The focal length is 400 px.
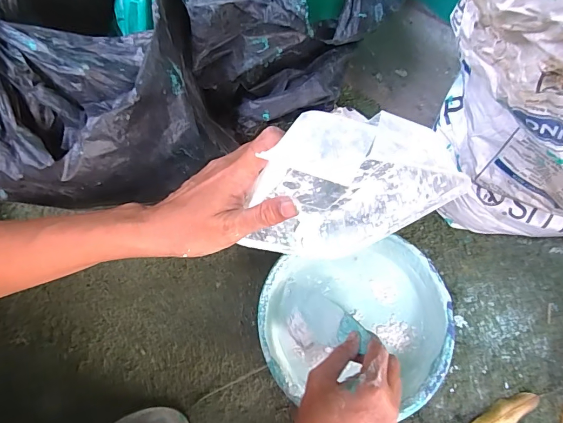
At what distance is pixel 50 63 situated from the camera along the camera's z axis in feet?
0.950

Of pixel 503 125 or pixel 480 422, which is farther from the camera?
pixel 480 422

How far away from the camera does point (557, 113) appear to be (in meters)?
0.245

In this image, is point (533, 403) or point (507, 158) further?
point (533, 403)

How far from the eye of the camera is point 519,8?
0.545ft

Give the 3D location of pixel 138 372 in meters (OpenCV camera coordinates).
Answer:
(-0.169, 0.190, 0.466)

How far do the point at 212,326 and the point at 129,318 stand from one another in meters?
0.103

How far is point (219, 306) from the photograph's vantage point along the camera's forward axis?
0.482 meters

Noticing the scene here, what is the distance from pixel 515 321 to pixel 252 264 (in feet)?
1.059

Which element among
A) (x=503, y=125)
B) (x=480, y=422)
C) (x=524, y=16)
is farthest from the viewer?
(x=480, y=422)

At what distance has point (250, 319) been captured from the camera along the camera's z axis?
0.476m

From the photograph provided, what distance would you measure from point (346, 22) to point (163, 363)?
416mm

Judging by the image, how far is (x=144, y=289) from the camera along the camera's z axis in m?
0.489

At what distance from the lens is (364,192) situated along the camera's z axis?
330 mm

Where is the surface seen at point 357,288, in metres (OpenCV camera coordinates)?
(0.088, 0.088, 0.454)

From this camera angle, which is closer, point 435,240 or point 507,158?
point 507,158

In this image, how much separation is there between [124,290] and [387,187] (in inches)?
13.67

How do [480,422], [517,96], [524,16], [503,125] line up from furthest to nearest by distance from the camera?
[480,422] > [503,125] > [517,96] > [524,16]

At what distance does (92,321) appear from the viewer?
481mm

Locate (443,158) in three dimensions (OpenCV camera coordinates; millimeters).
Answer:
(100, -33, 244)

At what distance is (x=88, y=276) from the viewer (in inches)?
19.11

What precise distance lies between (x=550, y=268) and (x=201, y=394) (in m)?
0.448

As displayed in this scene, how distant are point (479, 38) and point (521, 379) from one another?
0.389 m
